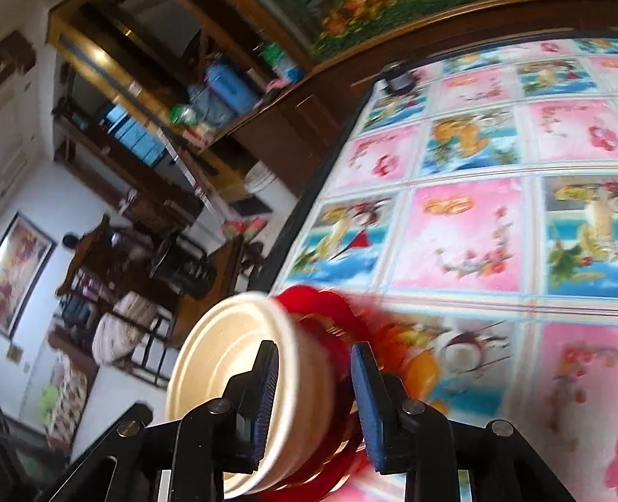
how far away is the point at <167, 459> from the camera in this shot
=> 62 millimeters
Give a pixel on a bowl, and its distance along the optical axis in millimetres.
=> <206, 363>, 233 millimeters
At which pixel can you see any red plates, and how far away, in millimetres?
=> <336, 321>, 234 millimeters
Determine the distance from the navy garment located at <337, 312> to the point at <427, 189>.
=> I don't see a navy garment.
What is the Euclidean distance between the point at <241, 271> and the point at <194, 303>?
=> 222 millimeters
